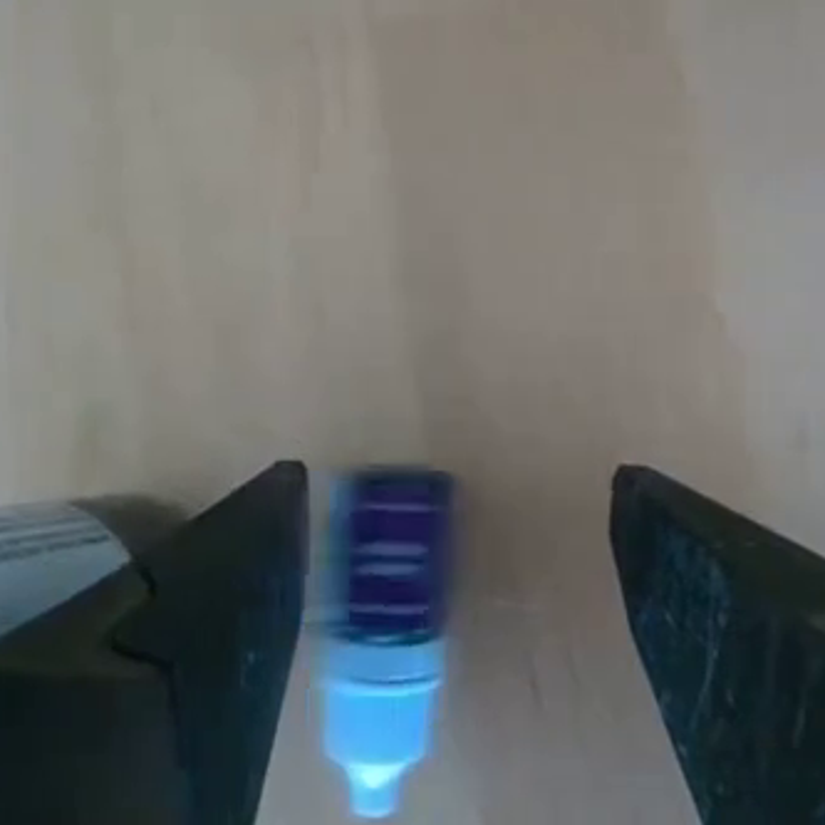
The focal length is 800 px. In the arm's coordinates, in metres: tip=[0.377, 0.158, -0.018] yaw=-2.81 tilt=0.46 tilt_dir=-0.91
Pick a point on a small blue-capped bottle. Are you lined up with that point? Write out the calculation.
Small blue-capped bottle: pixel (392, 519)
Spot straight below the gripper: (464, 520)
Error right in the image ≈ -0.008 m
Error up in the image ≈ 0.002 m
Image right, in the arm's axes = (cos(yaw), sin(yaw)) = (cos(-2.81), sin(-2.81)) = (-0.946, -0.326)
Image up, in the arm's axes = (-sin(yaw), cos(yaw)) = (0.326, -0.946)
Move = error right * image right + error up * image up = -0.008 * (-0.946, -0.326) + 0.002 * (0.326, -0.946) = (0.008, 0.001) m
Goal = tip + move = (0.377, 0.158) + (0.008, 0.001) = (0.385, 0.159) m
Length of the move = sqrt(0.008^2 + 0.001^2) = 0.008 m
Lined up (within 0.02 m)? 0.008 < 0.02, so yes
